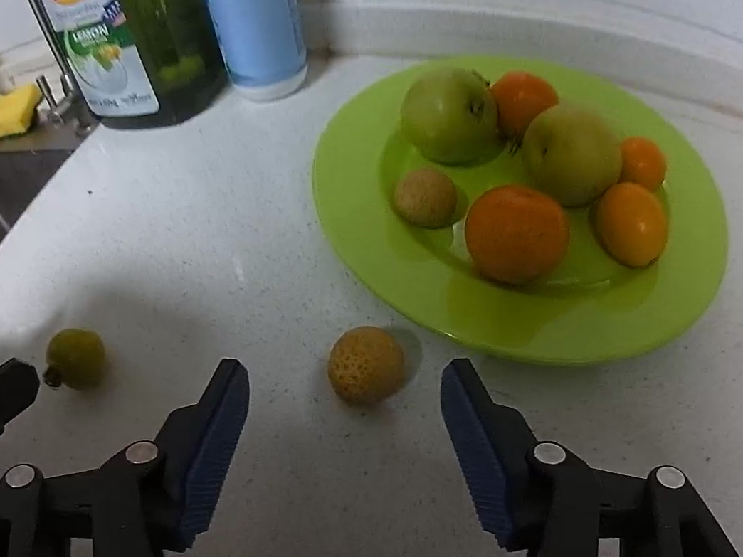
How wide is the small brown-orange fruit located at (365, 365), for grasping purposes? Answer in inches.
1.1 in
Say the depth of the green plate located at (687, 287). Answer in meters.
0.145 m
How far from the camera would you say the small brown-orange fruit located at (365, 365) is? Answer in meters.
0.143 m
